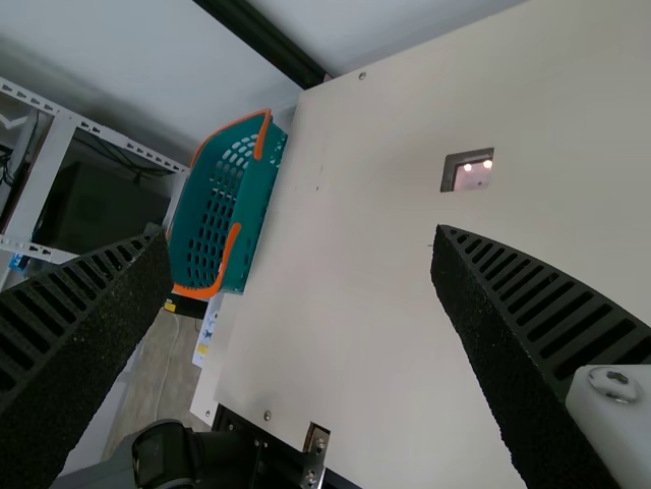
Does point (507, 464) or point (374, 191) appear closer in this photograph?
point (507, 464)

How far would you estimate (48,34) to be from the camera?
0.923 metres

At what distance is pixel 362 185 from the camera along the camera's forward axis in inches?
23.36

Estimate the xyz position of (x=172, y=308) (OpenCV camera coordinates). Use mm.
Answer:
(-577, 240, 1494)

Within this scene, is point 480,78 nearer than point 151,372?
Yes

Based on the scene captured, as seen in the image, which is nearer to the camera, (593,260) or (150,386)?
(593,260)

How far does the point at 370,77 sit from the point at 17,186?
0.973 m

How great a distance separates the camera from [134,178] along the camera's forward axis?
140.5 centimetres

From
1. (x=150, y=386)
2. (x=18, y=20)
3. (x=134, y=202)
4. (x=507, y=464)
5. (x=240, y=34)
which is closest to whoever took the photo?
(x=507, y=464)

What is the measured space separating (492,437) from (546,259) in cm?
17.5

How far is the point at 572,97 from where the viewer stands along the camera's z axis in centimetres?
41.2

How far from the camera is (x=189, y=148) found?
1433 millimetres

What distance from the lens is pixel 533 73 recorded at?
0.452 m

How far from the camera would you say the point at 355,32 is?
2.246ft

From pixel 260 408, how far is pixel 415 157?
0.427 meters

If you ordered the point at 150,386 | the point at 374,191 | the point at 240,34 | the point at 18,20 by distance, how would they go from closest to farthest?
the point at 374,191 < the point at 240,34 < the point at 18,20 < the point at 150,386

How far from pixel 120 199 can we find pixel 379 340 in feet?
3.495

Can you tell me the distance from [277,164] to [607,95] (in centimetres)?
53.8

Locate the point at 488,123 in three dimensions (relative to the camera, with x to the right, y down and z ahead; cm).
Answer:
(19.4, -14.3, 47.4)

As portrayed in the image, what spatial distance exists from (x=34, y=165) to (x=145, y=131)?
405 millimetres

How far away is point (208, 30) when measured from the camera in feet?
2.580

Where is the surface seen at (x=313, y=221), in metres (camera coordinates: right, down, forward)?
(-0.020, -0.036, 0.647)

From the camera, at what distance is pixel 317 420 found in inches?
20.30
